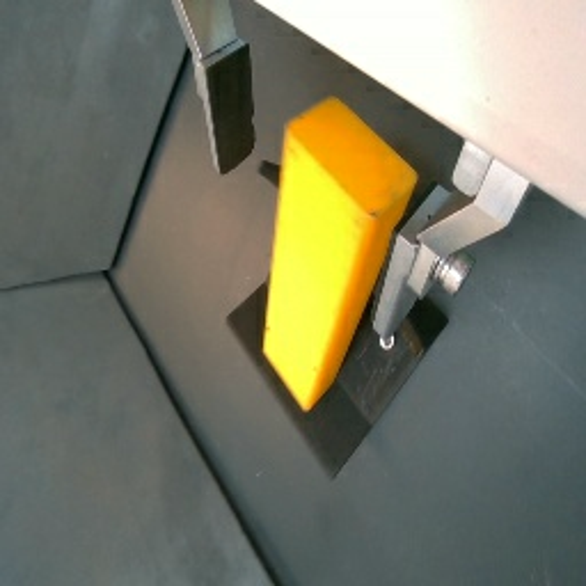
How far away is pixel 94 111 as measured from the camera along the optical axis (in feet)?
1.122

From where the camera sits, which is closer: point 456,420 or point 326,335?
point 326,335

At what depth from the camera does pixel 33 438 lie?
35.3cm

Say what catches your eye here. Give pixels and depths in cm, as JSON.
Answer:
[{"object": "block", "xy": [333, 241], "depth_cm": 15.2}]

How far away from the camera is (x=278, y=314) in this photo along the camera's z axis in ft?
0.737

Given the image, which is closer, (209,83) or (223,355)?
(209,83)

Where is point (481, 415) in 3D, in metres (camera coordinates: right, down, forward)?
(0.123, 0.058, 0.224)

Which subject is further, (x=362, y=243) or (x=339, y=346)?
(x=339, y=346)

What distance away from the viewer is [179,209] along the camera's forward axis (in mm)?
353

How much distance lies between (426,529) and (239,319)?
0.176 m

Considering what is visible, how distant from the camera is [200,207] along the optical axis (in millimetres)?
339

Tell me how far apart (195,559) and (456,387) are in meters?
0.247

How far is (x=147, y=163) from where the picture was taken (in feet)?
1.227

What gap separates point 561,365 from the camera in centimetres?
20.0

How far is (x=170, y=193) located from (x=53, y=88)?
0.414 feet

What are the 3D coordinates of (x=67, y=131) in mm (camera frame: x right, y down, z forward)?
(-216, -119, 349)

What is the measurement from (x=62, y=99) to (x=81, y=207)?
0.082m

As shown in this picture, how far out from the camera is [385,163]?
0.145 meters
